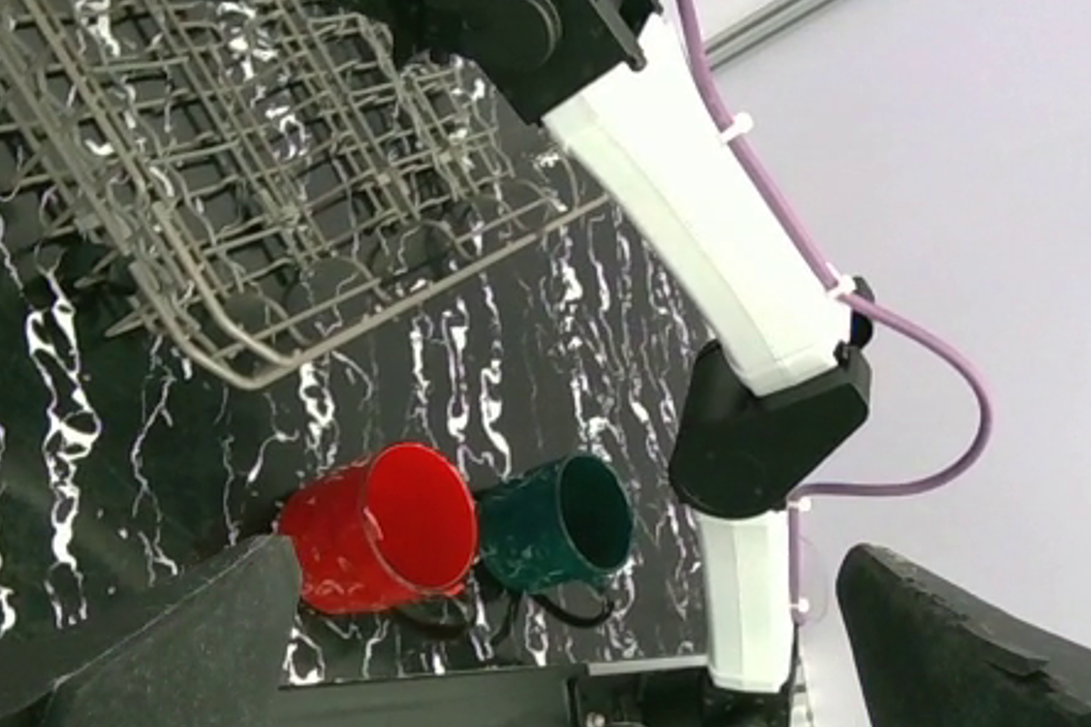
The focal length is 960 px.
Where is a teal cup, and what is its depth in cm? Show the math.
Pixel: (559, 524)
Edge pixels: (549, 461), (563, 586)
Size in pixels = √((563 - 549)² + (586 - 461)²) = 126 px
Physical size ≈ 8.8 cm
Distance = focal length × physical size / size in pixels = 960 × 8.8 / 126 = 67.0 cm
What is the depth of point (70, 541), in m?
0.465
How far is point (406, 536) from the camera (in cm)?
59.5
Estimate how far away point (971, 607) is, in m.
0.116
